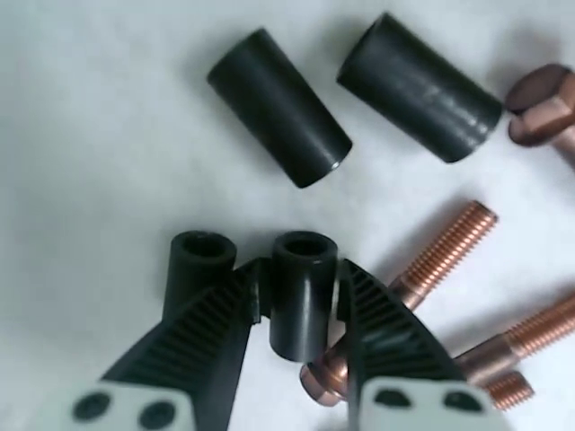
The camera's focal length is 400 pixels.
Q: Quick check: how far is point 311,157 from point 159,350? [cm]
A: The distance is about 5.4 centimetres.
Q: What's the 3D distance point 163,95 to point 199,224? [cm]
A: I get 3.5 centimetres.
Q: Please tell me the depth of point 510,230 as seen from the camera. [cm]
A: The depth is 11.1 centimetres.
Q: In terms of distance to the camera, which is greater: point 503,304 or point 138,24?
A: The farther one is point 503,304.
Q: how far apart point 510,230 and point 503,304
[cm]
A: I'd say 2.5 centimetres.
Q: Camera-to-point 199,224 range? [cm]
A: 11.3 centimetres.
